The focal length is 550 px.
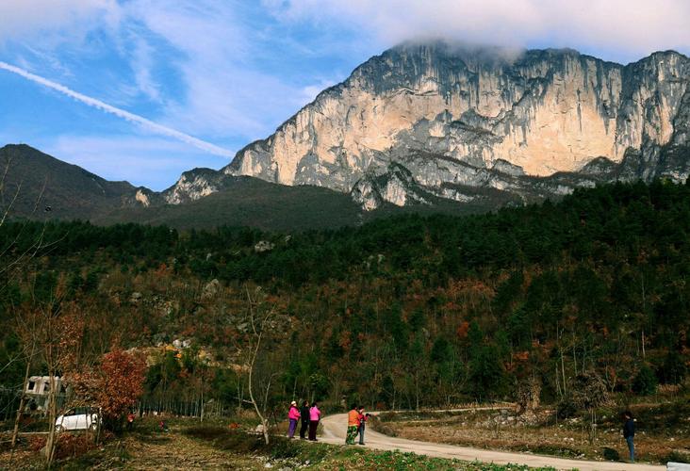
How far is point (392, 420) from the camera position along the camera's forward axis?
180 feet

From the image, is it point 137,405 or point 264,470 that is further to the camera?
point 137,405

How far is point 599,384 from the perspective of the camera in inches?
1457

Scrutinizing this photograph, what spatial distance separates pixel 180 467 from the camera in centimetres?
2492

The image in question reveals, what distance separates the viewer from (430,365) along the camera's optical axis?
262 ft

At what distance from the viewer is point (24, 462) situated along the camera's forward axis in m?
26.3

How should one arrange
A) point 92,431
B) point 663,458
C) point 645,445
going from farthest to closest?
1. point 92,431
2. point 645,445
3. point 663,458

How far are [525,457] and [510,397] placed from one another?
50.7 meters

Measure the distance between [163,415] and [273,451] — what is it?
152ft

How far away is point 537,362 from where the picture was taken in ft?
241

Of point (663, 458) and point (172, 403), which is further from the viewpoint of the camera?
point (172, 403)

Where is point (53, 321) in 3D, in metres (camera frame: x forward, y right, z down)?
(28.14, -14.79, 4.37)

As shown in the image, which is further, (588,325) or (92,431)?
(588,325)

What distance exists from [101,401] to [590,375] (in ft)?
104

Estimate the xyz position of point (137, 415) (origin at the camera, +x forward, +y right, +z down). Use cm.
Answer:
(6588, -2467, 2143)

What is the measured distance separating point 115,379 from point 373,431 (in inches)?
739

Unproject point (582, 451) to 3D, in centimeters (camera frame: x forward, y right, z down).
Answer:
(2547, 1088, 993)

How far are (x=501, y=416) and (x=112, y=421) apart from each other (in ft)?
101

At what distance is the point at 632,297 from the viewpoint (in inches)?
3091

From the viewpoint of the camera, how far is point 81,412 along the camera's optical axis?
47.8 m

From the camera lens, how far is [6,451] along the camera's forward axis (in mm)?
30562

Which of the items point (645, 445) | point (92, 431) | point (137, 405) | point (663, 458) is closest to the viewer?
point (663, 458)

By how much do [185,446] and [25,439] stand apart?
10.6 meters
